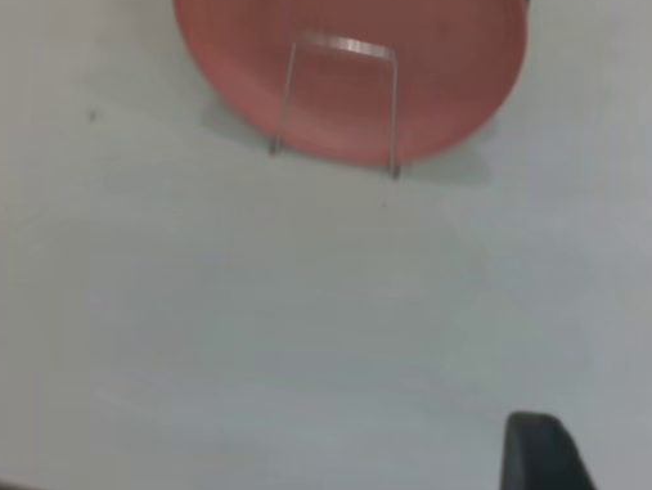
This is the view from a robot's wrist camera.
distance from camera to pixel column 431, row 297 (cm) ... 48.5
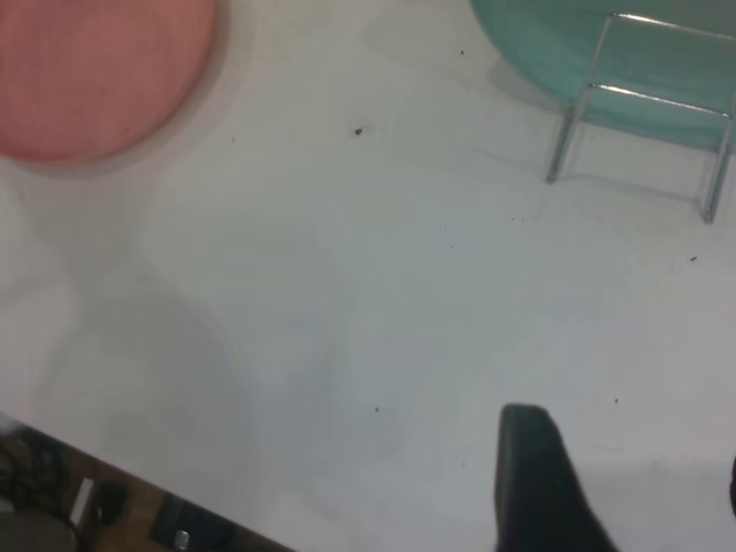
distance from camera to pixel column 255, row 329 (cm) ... 42.5
